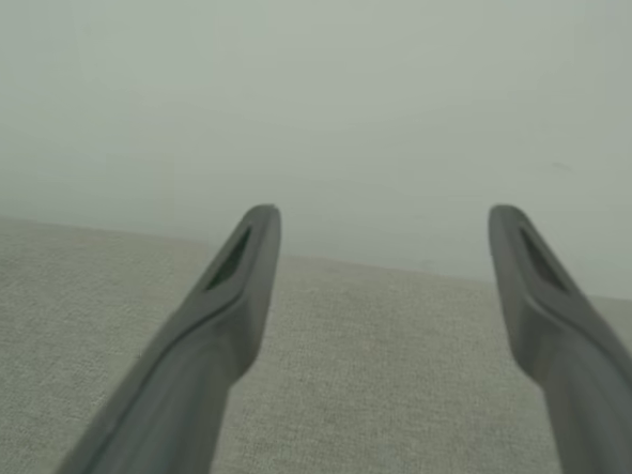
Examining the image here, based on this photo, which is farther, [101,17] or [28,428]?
[101,17]

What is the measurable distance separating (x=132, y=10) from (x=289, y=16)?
197 mm

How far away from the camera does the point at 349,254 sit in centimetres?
70.7

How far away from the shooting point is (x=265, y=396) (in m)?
0.34

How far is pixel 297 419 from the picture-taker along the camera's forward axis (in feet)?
1.06

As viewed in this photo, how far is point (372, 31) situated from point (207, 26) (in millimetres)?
200

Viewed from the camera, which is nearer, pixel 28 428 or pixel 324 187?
pixel 28 428

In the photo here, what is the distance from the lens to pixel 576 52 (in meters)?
0.55

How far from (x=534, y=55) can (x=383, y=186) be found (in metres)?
0.24

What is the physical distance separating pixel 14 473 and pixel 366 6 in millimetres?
524

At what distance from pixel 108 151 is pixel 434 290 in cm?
48.9

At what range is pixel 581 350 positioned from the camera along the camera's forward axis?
0.07 m

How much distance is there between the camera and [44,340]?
383 mm

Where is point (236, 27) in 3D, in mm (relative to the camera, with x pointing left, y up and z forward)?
(95, 252, 620)

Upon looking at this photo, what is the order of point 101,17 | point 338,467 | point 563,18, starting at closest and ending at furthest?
1. point 338,467
2. point 563,18
3. point 101,17

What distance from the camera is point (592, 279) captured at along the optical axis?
646 millimetres

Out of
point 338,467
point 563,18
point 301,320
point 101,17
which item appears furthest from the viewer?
point 101,17

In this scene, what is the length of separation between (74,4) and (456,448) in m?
0.66

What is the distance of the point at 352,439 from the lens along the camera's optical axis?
1.020 ft

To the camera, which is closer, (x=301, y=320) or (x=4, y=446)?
(x=4, y=446)

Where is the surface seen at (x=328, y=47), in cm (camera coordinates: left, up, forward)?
(-1.5, 22.5, 60.5)

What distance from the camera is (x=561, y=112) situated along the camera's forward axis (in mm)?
575

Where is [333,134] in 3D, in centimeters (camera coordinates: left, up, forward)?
(-2.1, 12.9, 64.7)
